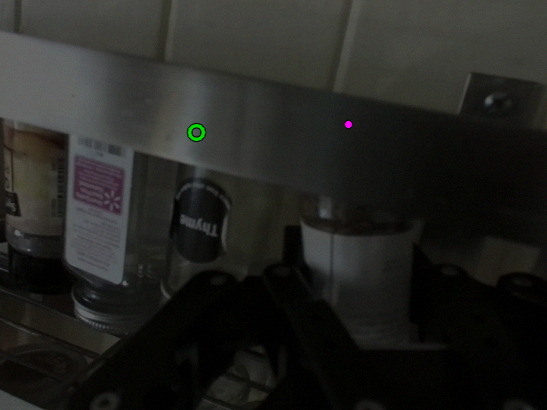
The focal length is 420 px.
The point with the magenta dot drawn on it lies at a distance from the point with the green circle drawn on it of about 3.9 cm.
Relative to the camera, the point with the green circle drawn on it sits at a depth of 10.7 cm.
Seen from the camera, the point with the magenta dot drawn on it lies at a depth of 9.7 cm.
